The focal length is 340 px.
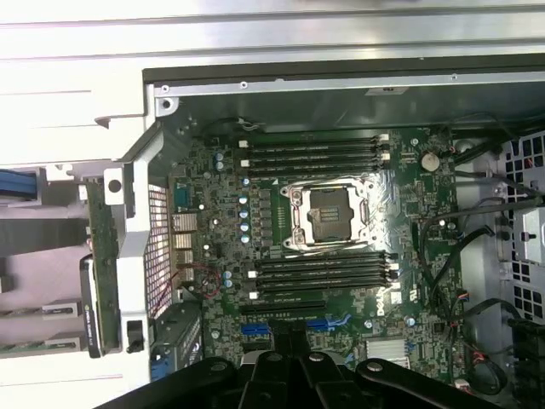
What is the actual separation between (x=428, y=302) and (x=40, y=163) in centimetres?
46.1

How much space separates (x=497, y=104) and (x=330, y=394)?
11.95 inches

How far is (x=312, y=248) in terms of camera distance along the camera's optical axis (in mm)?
360

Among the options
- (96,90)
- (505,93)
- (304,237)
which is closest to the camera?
(96,90)

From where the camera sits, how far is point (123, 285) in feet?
0.683

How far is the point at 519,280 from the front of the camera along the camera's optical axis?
0.366 m

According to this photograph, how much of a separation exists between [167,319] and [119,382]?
0.471ft

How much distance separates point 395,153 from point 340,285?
6.15 inches

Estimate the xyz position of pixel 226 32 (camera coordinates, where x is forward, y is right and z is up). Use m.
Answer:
(0.383, -0.052, 0.202)

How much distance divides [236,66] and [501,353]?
16.21 inches

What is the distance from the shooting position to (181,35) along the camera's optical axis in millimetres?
383

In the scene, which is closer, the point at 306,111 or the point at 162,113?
the point at 162,113

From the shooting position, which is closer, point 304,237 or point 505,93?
point 505,93

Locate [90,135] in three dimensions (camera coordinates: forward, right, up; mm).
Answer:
(379, -206, 83)

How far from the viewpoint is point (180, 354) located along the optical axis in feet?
0.867

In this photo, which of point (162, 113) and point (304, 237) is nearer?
point (162, 113)

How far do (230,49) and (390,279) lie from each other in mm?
313

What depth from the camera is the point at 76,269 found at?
14.36 inches

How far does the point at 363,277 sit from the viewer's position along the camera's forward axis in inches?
14.20

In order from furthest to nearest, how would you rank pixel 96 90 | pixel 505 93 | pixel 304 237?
pixel 304 237
pixel 505 93
pixel 96 90

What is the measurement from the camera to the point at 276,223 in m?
0.362

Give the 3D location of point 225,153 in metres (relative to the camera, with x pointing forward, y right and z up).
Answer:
(0.362, -0.050, 0.059)

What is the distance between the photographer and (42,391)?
1.209 ft
